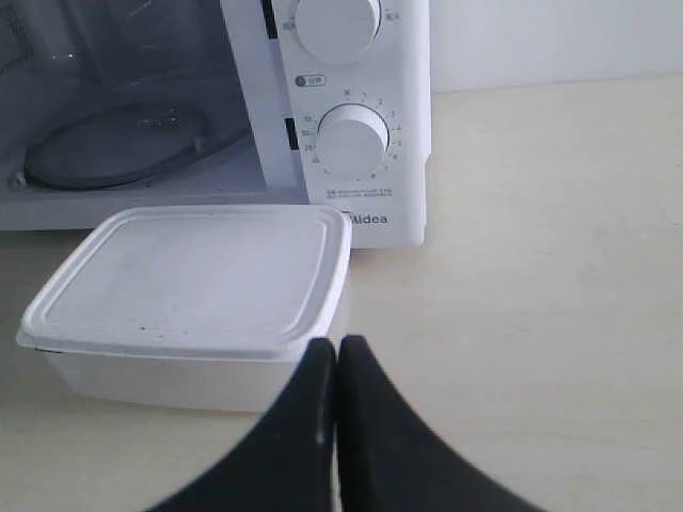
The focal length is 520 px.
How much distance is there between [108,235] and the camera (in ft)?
1.218

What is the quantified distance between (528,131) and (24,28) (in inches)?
21.65

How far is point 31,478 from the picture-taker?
0.972 feet

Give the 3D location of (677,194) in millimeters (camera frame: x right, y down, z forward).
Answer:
(272, -31, 428)

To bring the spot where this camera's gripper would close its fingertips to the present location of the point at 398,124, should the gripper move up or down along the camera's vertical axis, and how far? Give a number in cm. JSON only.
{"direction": "up", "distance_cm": 10.0}

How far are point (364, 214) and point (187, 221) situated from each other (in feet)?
0.414

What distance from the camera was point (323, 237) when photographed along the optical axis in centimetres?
34.2

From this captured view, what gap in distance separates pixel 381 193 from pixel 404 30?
0.108 metres

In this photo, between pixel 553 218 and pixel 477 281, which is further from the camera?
pixel 553 218

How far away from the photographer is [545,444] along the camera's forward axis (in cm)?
27.5

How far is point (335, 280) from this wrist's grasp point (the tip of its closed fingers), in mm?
185

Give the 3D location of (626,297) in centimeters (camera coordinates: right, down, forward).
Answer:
(18.8, 4.2, 34.8)

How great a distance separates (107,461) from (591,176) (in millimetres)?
427

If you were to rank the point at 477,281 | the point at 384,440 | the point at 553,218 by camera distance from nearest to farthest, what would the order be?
1. the point at 384,440
2. the point at 477,281
3. the point at 553,218

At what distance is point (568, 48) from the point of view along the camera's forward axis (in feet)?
1.983

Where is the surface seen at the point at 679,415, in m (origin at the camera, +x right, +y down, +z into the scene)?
(0.178, 0.095, 0.277)

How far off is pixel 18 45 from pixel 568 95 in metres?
0.605

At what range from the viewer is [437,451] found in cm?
7.3

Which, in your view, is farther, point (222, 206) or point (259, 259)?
point (222, 206)

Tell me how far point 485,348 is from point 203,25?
504mm

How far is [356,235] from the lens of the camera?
38.4 cm

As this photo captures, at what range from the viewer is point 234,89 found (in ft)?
1.889

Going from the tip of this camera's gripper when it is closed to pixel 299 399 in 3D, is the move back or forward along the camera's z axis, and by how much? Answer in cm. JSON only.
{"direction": "back", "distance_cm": 3.3}

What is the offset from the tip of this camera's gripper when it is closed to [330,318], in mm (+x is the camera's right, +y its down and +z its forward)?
(-5, 14, 167)

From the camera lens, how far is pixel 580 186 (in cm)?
45.6

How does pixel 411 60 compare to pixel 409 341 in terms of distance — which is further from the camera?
pixel 409 341

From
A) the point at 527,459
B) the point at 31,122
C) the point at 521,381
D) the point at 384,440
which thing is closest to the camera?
the point at 384,440
